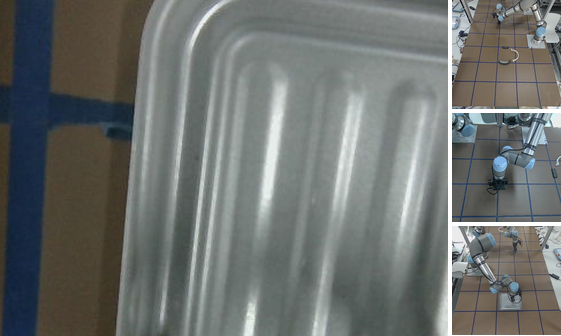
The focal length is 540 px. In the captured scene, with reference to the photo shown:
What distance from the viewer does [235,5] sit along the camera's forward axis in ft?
0.456

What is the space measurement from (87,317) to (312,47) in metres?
0.099

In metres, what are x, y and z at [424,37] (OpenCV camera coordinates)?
(0.052, -0.034, 0.137)

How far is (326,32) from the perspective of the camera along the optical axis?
0.140m

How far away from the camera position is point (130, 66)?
0.147m

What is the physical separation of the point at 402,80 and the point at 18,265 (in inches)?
4.64

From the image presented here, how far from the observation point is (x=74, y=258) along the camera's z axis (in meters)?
0.155

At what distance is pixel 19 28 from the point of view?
0.148m

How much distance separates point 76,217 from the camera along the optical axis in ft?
0.503

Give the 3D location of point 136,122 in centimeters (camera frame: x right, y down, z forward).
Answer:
(-2.2, -1.1, 13.8)

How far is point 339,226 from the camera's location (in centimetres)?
14.6

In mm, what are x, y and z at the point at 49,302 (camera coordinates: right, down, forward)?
(-50, 39, 157)

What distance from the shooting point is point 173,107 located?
5.53 inches

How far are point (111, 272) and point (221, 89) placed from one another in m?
0.060

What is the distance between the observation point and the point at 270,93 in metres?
0.143

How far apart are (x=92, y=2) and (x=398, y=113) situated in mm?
85

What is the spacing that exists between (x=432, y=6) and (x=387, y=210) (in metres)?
0.054

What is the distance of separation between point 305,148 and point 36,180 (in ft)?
0.244
